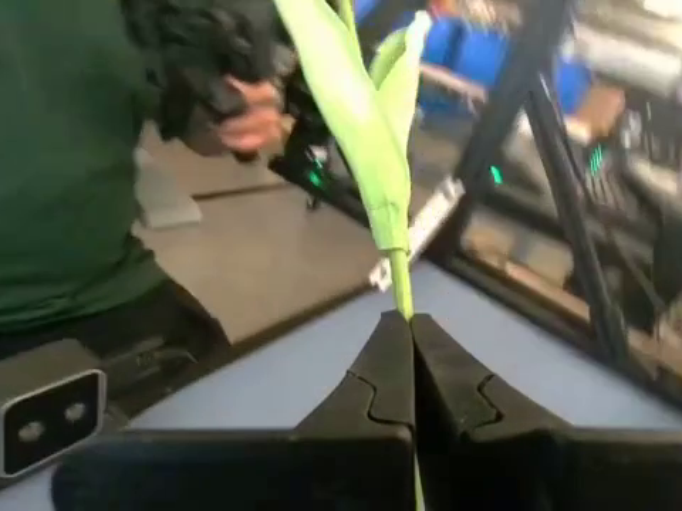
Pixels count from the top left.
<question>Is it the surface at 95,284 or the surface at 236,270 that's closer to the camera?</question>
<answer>The surface at 95,284.</answer>
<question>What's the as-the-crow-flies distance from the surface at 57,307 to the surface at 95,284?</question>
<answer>3.0 centimetres.</answer>
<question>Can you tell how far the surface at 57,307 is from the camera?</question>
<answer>28.9 centimetres.</answer>
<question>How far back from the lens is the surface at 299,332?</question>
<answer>36.6 centimetres.</answer>
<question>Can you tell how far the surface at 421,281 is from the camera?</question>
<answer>50.6 centimetres.</answer>
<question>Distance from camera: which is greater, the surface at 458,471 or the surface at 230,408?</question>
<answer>The surface at 230,408.</answer>
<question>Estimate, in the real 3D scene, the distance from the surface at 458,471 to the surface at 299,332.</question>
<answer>30.7 centimetres.</answer>
